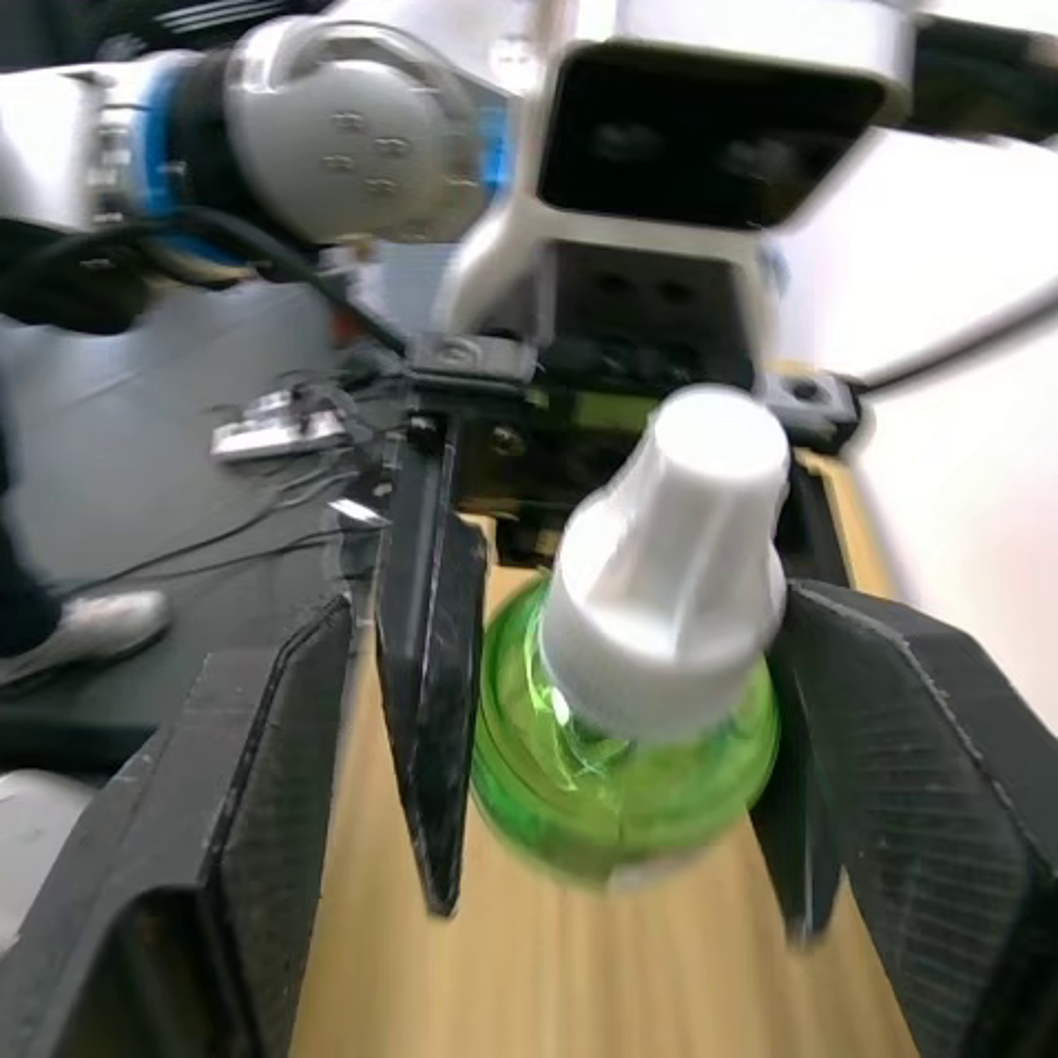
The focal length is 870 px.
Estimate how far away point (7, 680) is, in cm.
106.1
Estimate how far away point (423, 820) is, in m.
0.114
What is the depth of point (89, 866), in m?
0.062
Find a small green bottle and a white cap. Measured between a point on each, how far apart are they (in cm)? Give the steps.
Small green bottle: at (625, 724), depth ~ 10.2 cm
White cap: at (665, 605), depth ~ 9.2 cm
Gap in the image plane ~ 1.5 cm
Depth gap = 10.2 - 9.2 = 1.0 cm
Straight-line distance = sqrt(gap in the image plane**2 + depth gap**2) = sqrt(1.5**2 + 1.0**2) = 1.8 cm
